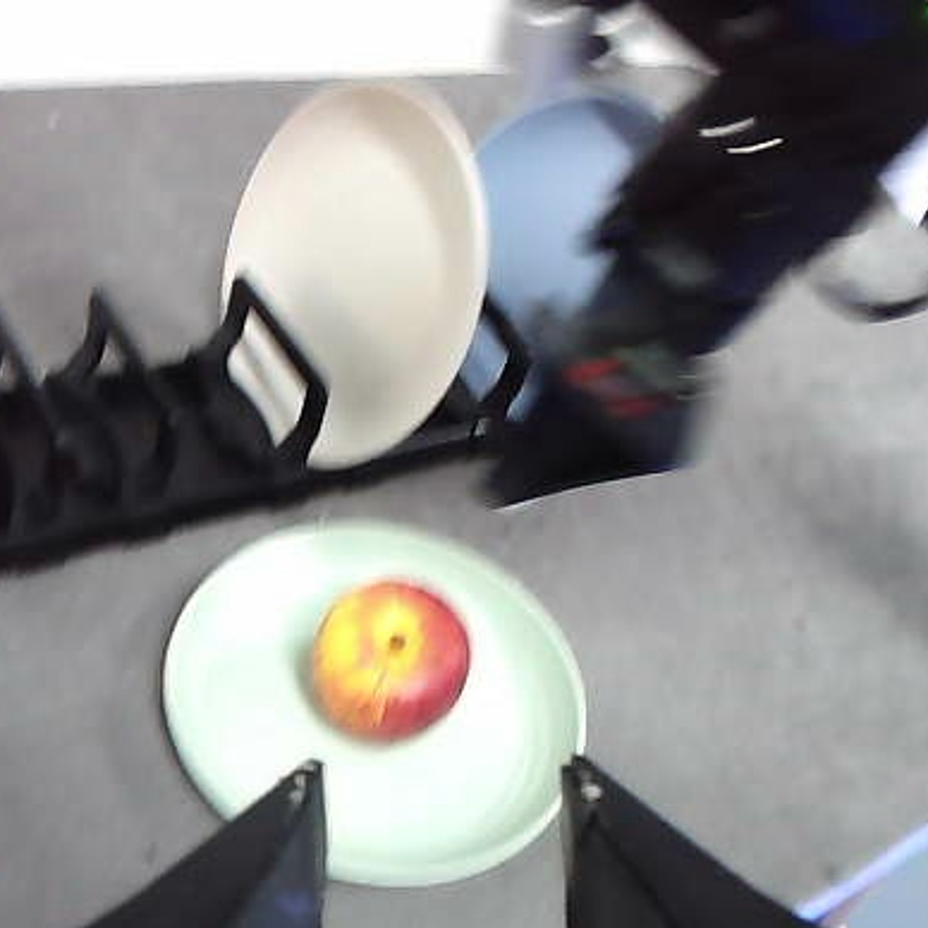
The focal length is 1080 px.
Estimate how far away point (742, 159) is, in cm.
34.6
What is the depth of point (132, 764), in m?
0.48
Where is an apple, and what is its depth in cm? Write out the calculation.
Position in the image: (393, 658)
Edge pixels: (391, 582), (391, 742)
Size in the image = 742 − 582 = 160 px
Real size ≈ 7.2 cm
Distance from the camera = focal length × real size / size in the image = 1080 × 7.2 / 160 = 48.6 cm
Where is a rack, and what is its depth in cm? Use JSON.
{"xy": [22, 455], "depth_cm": 55.7}
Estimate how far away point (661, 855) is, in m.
0.10
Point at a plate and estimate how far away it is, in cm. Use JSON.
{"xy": [237, 740], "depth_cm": 49.8}
